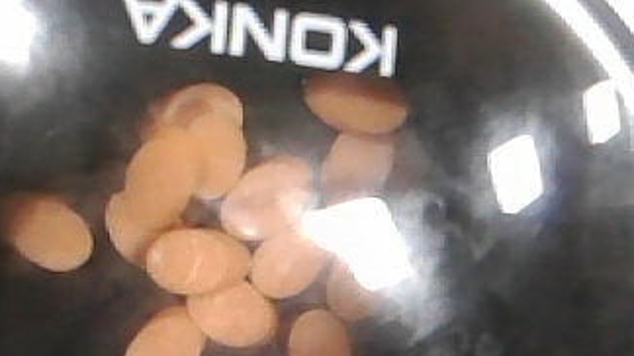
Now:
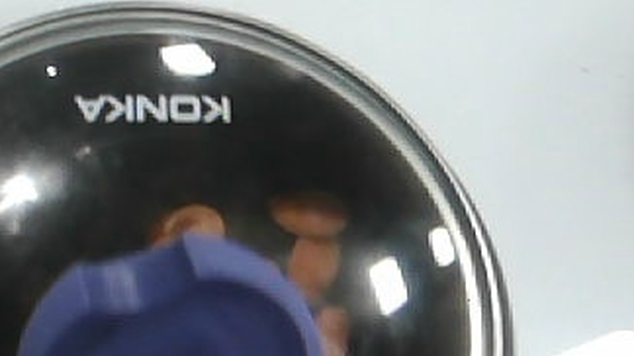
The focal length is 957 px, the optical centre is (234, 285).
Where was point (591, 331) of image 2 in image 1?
out of view
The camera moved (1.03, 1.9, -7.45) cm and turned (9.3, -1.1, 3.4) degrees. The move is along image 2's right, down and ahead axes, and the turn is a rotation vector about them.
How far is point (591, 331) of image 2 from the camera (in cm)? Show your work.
Same point in image 1: out of view, so can't triangulate
Estimated depth ≈ 33.7 cm
